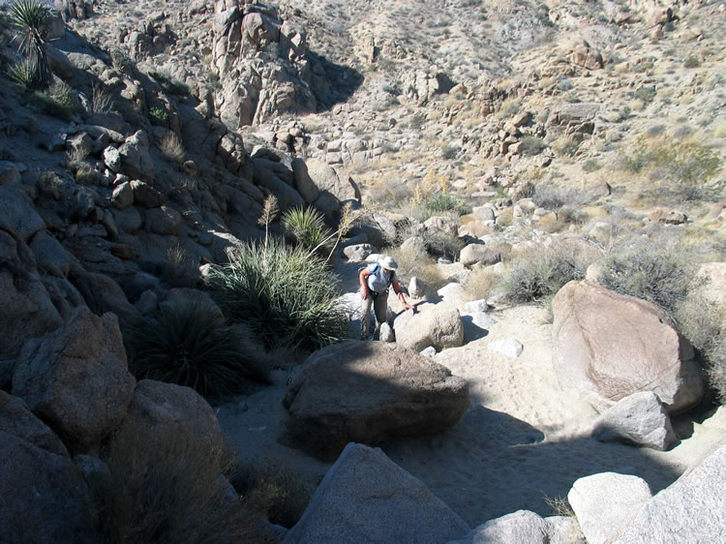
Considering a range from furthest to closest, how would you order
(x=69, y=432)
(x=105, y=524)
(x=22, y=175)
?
(x=22, y=175) > (x=69, y=432) > (x=105, y=524)

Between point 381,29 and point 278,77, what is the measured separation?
13156 mm

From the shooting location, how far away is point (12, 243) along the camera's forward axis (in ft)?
13.5

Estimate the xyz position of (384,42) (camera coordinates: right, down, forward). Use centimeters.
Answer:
(187, -1974, 4253)

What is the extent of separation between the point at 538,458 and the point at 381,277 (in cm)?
349

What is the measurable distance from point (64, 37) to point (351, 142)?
21152mm

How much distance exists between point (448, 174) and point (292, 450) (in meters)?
22.8

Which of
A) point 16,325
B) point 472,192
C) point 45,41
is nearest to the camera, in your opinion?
point 16,325

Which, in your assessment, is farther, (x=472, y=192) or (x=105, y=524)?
(x=472, y=192)

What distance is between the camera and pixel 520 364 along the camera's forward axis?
7.41 meters

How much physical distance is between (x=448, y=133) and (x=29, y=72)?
2362 centimetres

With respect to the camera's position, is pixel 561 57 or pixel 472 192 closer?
pixel 472 192

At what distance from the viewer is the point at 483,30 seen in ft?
147

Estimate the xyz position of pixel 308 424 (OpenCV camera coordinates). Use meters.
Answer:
(-0.56, 1.55, 5.03)

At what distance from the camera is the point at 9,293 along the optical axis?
12.6 ft

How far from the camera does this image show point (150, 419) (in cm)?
323

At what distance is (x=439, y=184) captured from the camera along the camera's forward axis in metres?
25.0

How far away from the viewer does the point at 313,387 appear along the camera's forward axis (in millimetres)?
5223

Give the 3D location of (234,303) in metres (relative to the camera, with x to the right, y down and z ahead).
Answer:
(-2.03, 0.50, 7.86)

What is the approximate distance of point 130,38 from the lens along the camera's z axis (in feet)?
124

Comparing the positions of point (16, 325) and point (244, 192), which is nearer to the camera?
point (16, 325)

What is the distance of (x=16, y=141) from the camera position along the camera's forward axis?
8.82 meters

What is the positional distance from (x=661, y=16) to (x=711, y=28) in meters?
4.92
